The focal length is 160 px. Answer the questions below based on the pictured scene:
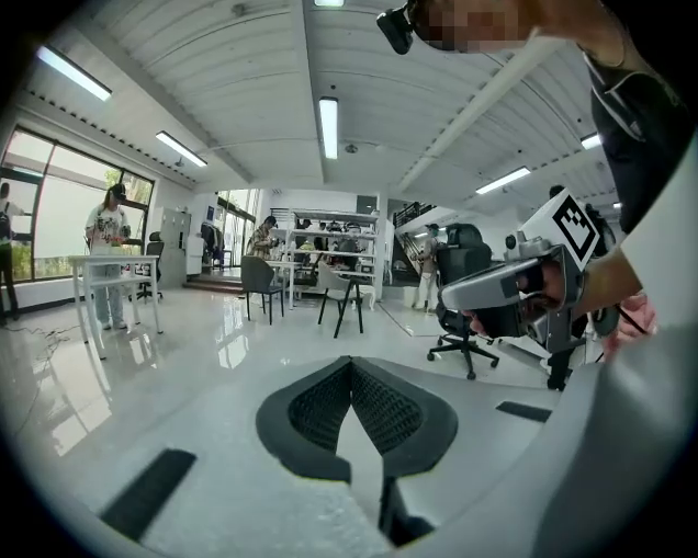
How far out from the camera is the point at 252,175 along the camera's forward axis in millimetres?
3398

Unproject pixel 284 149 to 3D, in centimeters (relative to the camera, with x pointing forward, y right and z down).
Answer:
(251.0, -120.1, -242.2)

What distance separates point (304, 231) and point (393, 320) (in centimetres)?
240.4

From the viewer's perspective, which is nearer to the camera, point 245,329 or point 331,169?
point 245,329

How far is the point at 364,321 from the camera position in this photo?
2.304 m

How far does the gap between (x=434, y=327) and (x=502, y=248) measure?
393.6cm

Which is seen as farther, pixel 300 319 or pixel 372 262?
pixel 372 262

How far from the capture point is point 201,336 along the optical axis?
1.307 m

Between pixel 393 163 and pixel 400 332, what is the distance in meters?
3.151

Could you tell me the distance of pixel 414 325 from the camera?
2261 millimetres

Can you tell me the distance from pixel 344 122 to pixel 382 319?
302.6 centimetres

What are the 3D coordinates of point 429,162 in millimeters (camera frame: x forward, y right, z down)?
(2434, 1448, -2084)

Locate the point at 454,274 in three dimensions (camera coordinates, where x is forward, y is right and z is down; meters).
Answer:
(1.160, 0.820, -0.032)

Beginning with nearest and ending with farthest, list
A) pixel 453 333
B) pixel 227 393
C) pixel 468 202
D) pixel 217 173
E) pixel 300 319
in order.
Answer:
1. pixel 227 393
2. pixel 453 333
3. pixel 300 319
4. pixel 217 173
5. pixel 468 202

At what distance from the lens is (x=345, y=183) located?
147.68 inches

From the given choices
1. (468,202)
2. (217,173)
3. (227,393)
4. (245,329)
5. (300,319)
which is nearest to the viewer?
(227,393)

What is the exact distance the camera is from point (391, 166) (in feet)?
9.725

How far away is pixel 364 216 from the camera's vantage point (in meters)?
3.384

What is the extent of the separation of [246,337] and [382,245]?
322.2 cm

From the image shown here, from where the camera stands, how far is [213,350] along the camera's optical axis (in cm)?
113.9

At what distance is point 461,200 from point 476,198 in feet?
1.433

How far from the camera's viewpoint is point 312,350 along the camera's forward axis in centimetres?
142.6

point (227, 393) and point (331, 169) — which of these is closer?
point (227, 393)
